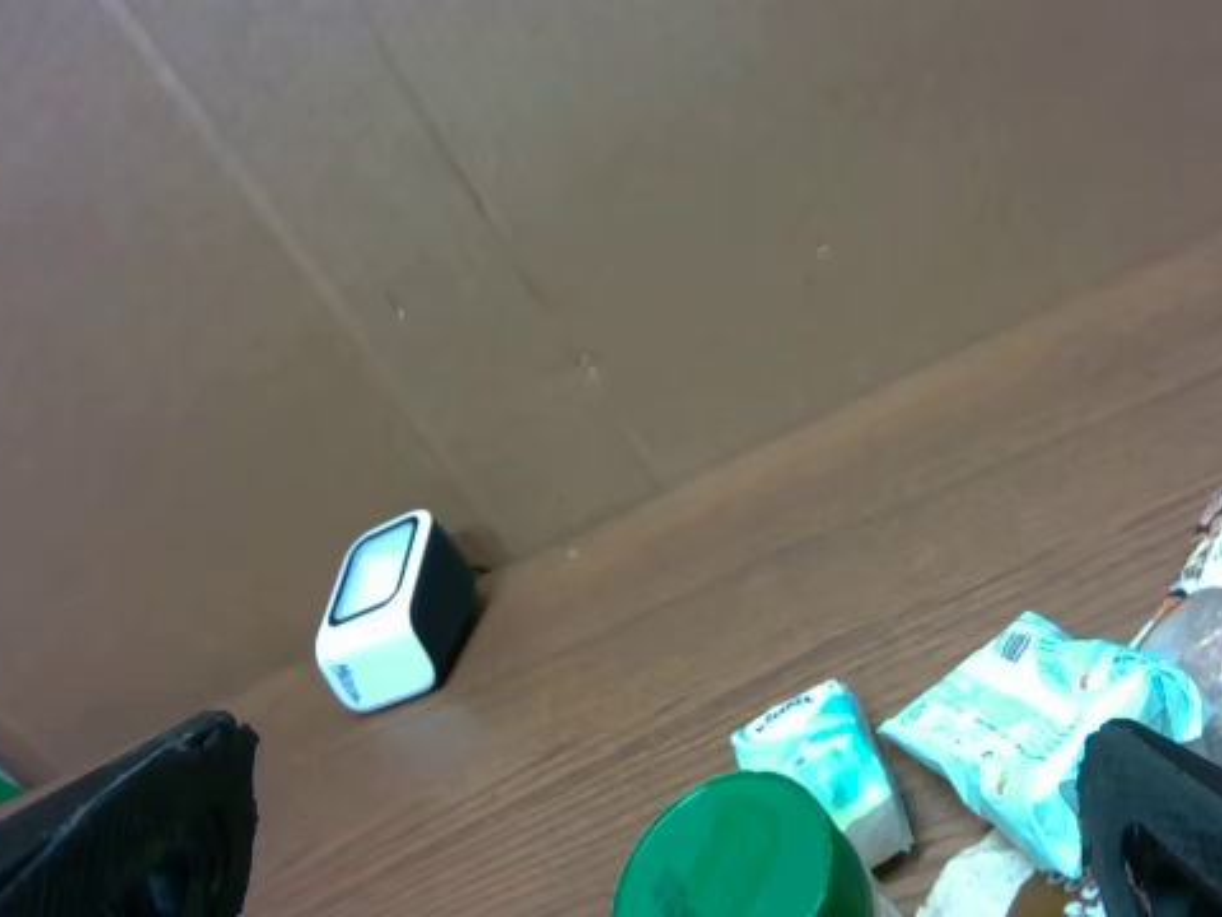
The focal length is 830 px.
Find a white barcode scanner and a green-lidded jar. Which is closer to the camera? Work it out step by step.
White barcode scanner: at (390, 612), depth ≈ 56.4 cm
Green-lidded jar: at (747, 854), depth ≈ 21.6 cm
Comparison: 21.6 < 56.4
Closer: green-lidded jar
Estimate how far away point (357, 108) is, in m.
0.550
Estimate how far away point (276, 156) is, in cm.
56.9
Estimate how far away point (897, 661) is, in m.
0.368
